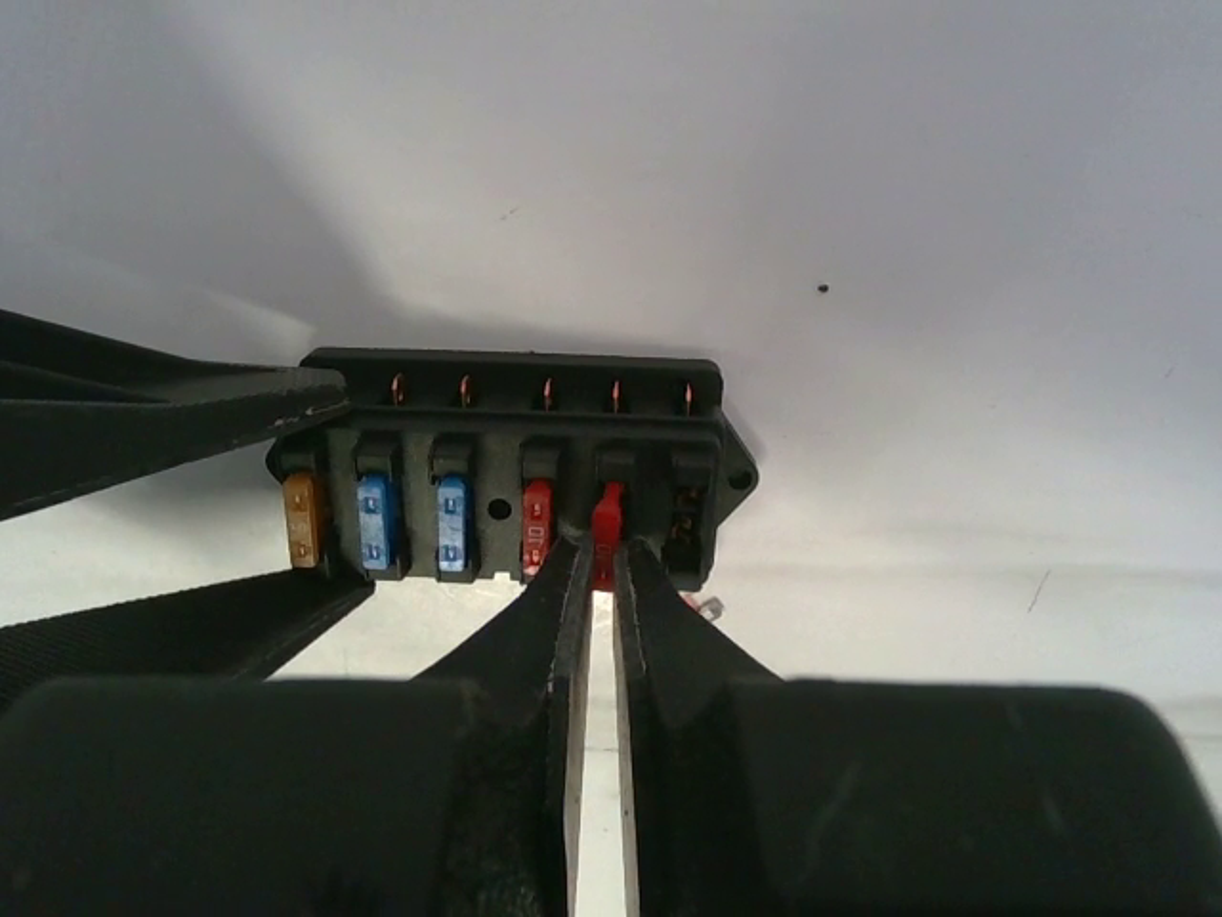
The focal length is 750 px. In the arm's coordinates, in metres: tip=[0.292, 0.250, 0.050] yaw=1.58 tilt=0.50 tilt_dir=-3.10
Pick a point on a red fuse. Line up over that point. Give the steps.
Red fuse: pixel (608, 514)
Spot straight below the gripper: (592, 520)
Gap right in the image ≈ 0.004 m
Gap up in the image ≈ 0.007 m
Image right, in the arm's axes = (cos(yaw), sin(yaw)) = (cos(1.58), sin(1.58)) = (-0.009, 1.000)
Image up, in the arm's axes = (-sin(yaw), cos(yaw)) = (-1.000, -0.009)
Move = gap right · image right + gap up · image up = 0.004 · (-0.009, 1.000) + 0.007 · (-1.000, -0.009) = (-0.007, 0.004) m
Target = tip + move = (0.292, 0.250) + (-0.007, 0.004) = (0.285, 0.254) m
Length of the move = √((-0.007)² + 0.004²) = 0.008 m
Already lined up (within 0.02 m)? 0.008 < 0.02, so yes
